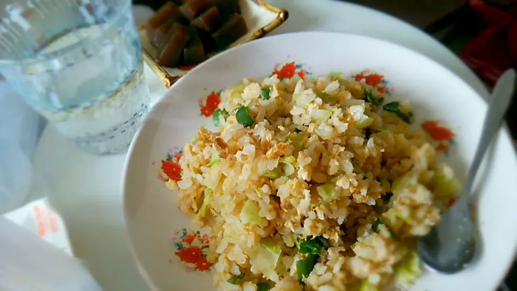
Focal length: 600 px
1. Would you say the chopped cabbage at <266, 259> is wider than 0.8 centimetres?
Yes.
2. What's your best estimate of how long the chopped green onion at <397, 111> is in centimetres?
1.8 centimetres.
3. Would you mind estimating how wide the chopped green onion at <397, 111> is in centimetres?
0.7 centimetres.
